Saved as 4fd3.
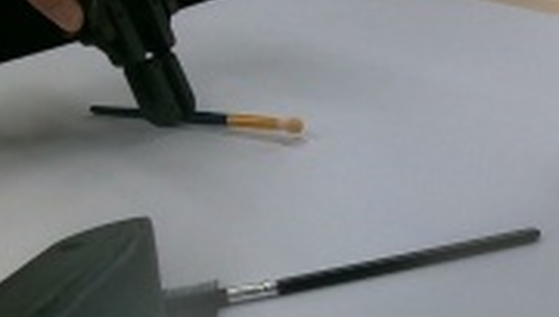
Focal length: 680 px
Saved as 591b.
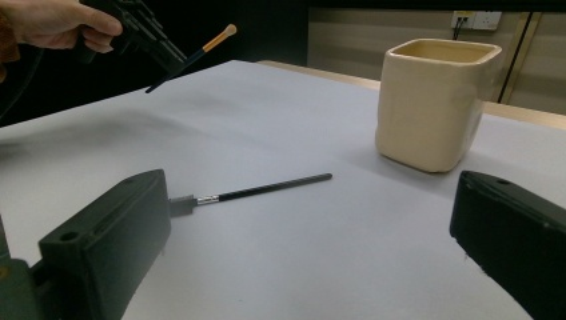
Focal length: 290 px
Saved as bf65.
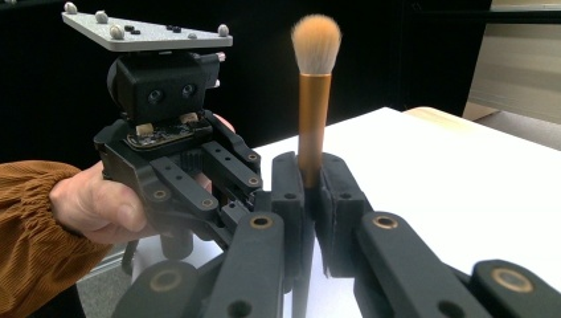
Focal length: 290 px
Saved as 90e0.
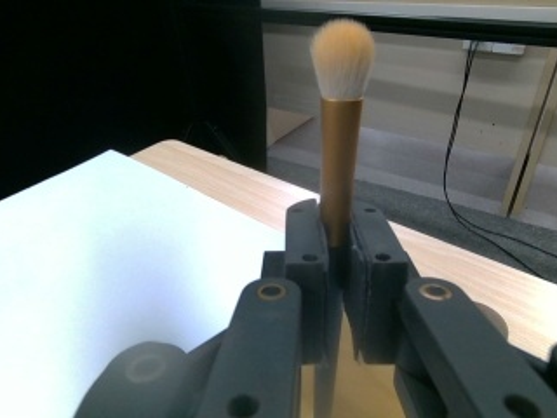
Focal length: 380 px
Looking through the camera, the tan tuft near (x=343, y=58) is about 7.3 cm away.
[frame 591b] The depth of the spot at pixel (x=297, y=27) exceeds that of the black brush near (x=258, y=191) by 107.1 cm.
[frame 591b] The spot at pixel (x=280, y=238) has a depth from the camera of 23.5 cm.
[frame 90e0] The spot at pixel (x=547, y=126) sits 112.5 cm from the camera.
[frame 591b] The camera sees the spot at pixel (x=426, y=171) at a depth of 29.3 cm.
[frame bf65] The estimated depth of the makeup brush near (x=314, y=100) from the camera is 8.3 cm.
